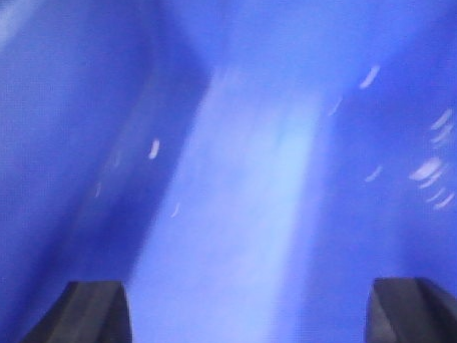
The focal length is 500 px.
- The big blue bin at (240, 136) within 9 in of the fingers' ends?
- No
